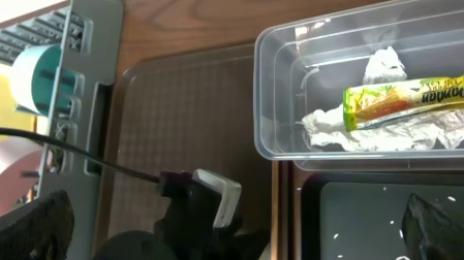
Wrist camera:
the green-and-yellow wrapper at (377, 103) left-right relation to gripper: right
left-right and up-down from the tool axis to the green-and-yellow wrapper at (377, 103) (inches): right by 5.6 and down by 2.8
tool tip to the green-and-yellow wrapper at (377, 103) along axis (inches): 9.0
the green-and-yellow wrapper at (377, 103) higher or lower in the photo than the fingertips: higher
